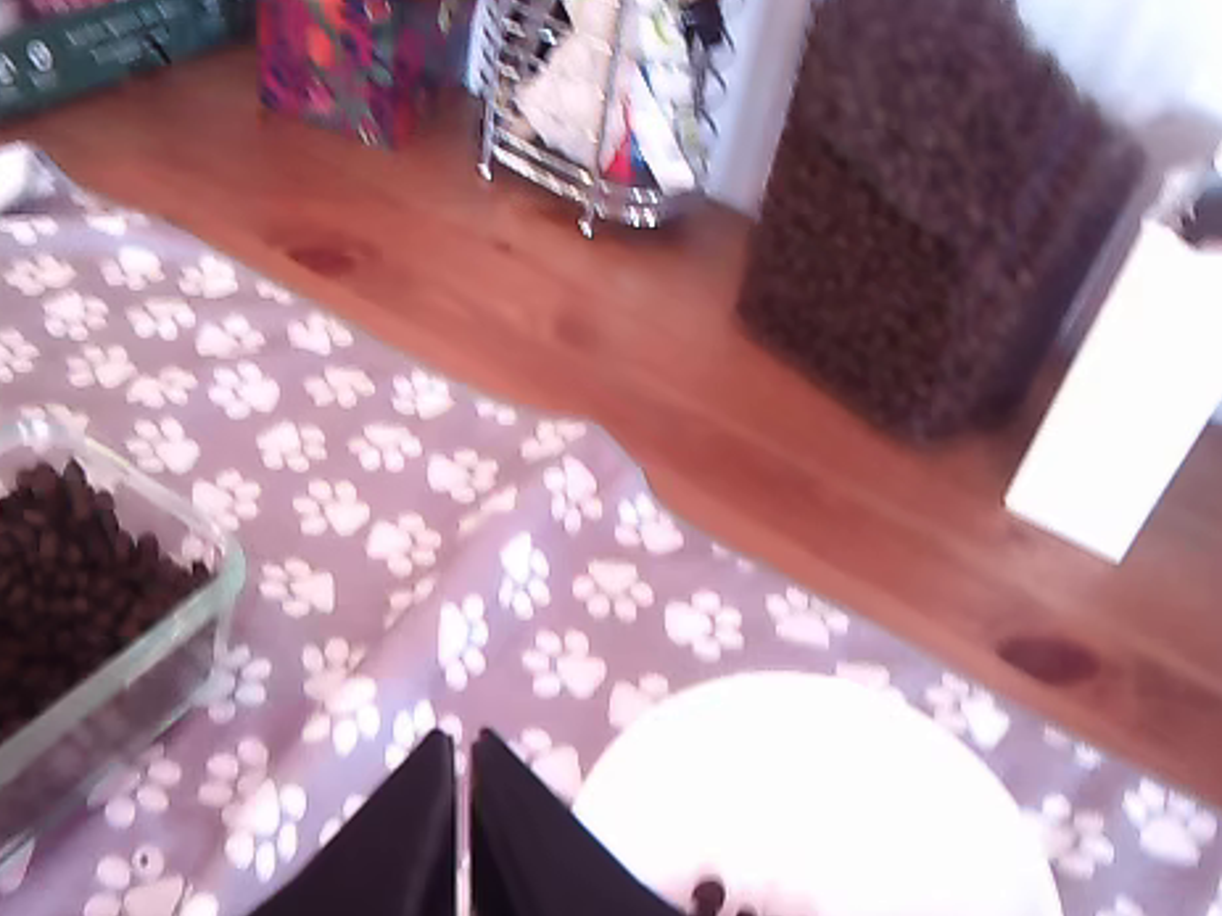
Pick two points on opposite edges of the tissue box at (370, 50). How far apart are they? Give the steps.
Real size ≈ 11.8 cm
Edge pixels: (260, 3), (439, 81)
Size in pixels = √((439 − 260)² + (81 − 3)²) = 195 px
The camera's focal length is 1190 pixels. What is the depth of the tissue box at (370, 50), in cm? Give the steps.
Depth = focal length × real size ÷ size in pixels = 1190 × 11.8 ÷ 195 = 72.0 cm
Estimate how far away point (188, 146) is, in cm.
73.3
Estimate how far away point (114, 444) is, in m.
0.525
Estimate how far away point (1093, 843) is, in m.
0.422
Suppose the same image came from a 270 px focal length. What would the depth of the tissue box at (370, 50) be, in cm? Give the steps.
Depth = focal length × real size ÷ size in pixels = 270 × 11.8 ÷ 195 = 16.3 cm
